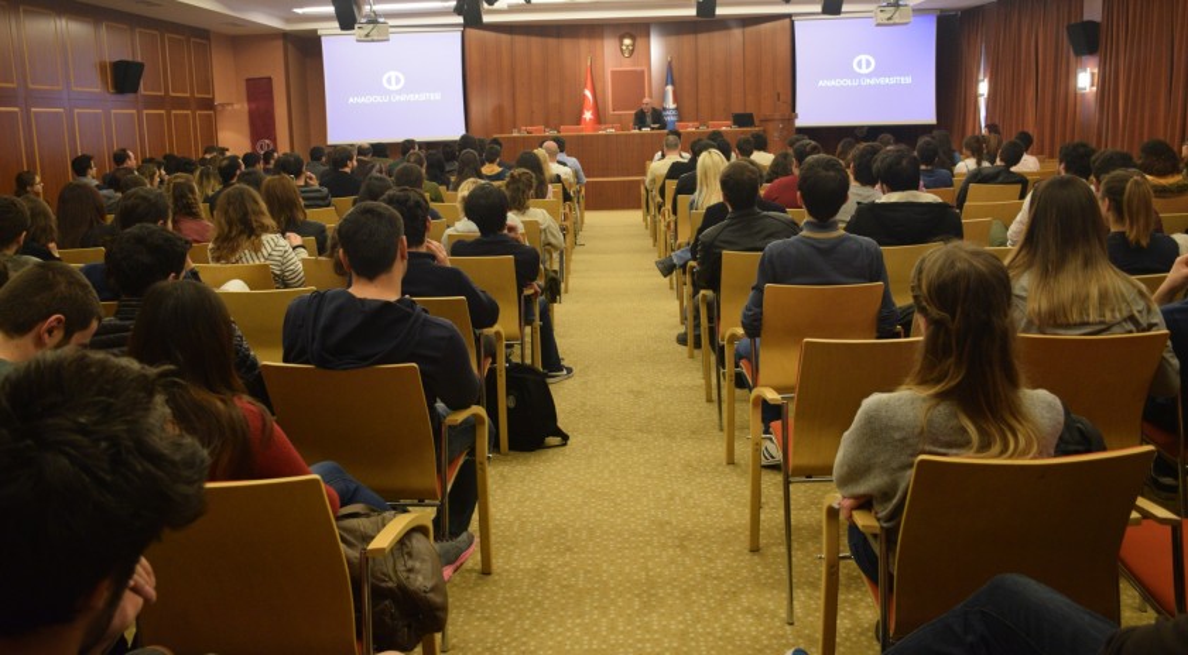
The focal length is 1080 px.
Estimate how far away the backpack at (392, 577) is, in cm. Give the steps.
Edges: (383, 511), (409, 651)
True size ~ 29.4 cm
Size in pixels = sqrt((409 - 383)**2 + (651 - 511)**2) = 142 px
Distance = focal length * true size / size in pixels = 1080 * 29.4 / 142 = 223.6 cm
